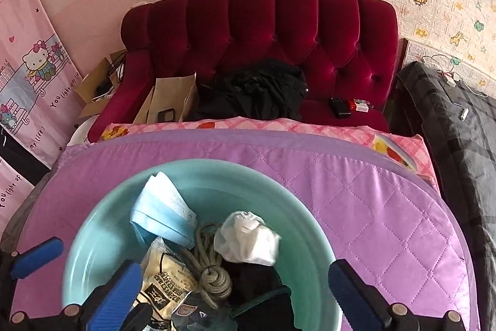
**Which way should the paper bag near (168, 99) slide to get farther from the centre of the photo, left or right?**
left

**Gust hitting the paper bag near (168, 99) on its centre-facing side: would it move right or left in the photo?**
left

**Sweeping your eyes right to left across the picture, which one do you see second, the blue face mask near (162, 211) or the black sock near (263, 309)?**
the blue face mask

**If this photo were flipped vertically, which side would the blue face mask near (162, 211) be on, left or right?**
left

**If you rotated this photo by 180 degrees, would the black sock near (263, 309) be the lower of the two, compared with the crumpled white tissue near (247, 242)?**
no

